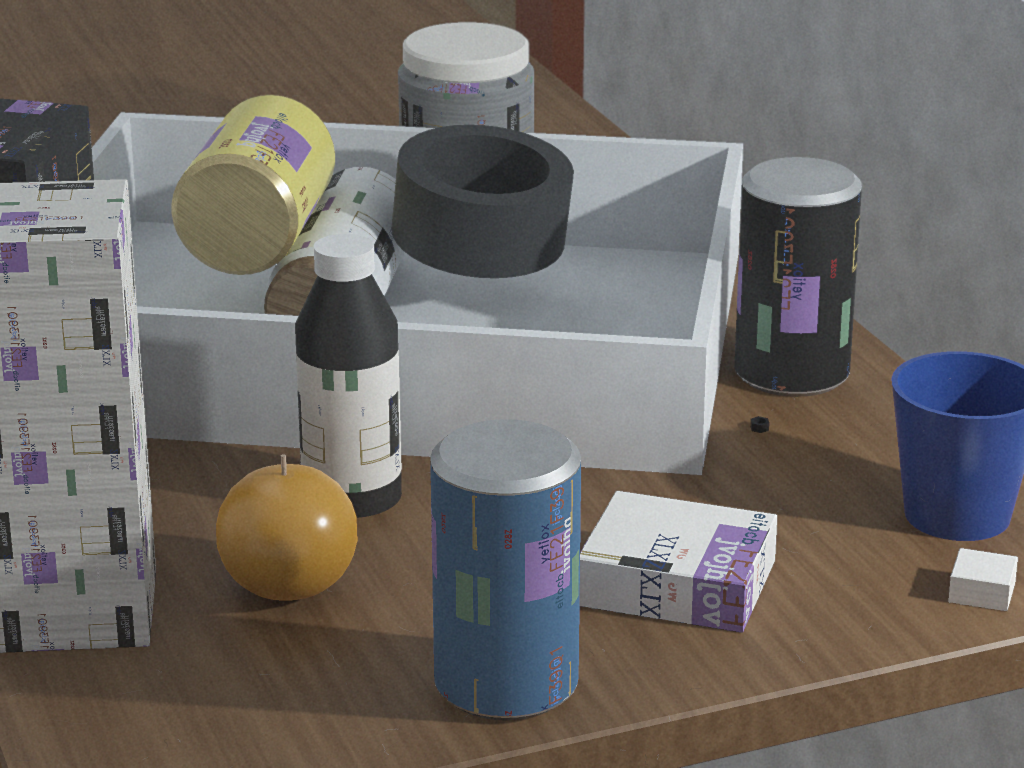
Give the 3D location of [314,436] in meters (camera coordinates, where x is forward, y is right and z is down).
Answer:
(1.284, -0.101, 0.027)

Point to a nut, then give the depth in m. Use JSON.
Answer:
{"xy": [759, 424], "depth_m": 1.382}

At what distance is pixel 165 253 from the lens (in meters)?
1.60

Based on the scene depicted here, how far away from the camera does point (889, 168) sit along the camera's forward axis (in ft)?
6.35

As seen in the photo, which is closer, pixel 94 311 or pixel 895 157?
pixel 94 311

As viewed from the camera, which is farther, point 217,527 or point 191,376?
point 191,376

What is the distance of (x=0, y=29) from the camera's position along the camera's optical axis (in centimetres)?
201.7

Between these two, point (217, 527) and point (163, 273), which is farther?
point (163, 273)

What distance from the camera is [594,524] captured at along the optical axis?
129.2cm

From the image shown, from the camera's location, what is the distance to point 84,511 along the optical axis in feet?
3.78

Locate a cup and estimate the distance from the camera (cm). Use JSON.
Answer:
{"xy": [960, 452], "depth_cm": 124.6}

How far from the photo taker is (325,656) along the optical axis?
1.18 meters

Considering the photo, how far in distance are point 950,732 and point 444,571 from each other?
97.8cm

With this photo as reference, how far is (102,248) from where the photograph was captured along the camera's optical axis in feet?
3.60

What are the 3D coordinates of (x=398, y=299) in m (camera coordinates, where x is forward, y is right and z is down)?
(1.537, -0.069, -0.051)

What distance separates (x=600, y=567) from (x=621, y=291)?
37.2cm

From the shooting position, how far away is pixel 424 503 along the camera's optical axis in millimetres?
1312

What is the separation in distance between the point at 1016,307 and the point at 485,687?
0.79 metres

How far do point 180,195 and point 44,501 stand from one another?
32.8 cm
